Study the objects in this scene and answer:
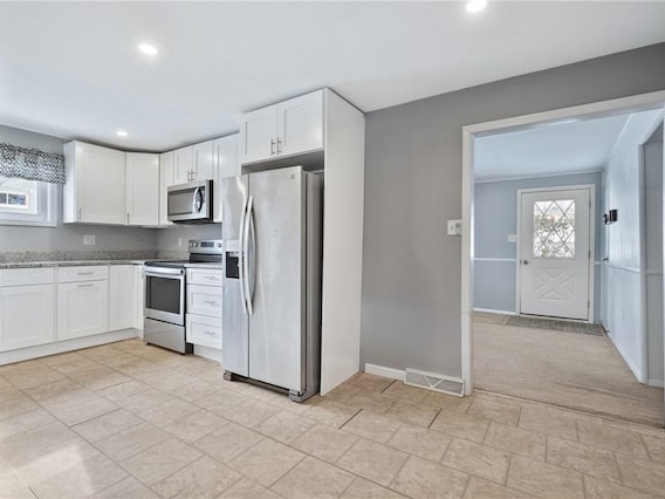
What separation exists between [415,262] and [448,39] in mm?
1551

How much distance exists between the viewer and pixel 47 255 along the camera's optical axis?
3782 millimetres

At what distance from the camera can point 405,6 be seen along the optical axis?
1.73 m

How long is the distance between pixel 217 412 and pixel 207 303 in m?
1.24

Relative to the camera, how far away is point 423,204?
2.77 metres

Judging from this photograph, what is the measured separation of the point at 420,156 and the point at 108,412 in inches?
114

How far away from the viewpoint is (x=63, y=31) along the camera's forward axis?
1940 millimetres

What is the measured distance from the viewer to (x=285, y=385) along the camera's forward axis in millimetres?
2525

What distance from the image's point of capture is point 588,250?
520 cm

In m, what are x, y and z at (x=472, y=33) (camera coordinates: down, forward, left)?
(-1.22, 1.95, -0.79)

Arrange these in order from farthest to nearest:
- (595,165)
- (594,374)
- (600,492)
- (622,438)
(595,165)
(594,374)
(622,438)
(600,492)

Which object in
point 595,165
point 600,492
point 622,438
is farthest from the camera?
point 595,165

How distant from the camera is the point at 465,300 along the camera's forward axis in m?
2.56

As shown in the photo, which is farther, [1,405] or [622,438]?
[1,405]

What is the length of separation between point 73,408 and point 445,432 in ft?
8.08

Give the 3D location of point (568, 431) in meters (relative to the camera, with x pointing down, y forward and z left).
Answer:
(1.10, 2.08, -1.43)

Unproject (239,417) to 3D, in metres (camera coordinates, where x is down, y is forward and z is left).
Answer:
(1.09, 2.23, 0.61)

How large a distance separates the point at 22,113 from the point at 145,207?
4.60 ft

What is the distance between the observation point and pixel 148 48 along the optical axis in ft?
6.90

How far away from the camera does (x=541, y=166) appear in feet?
16.3

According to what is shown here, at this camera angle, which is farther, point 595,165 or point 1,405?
point 595,165

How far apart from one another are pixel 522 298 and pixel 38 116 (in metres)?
6.66

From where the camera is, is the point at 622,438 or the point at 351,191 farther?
the point at 351,191
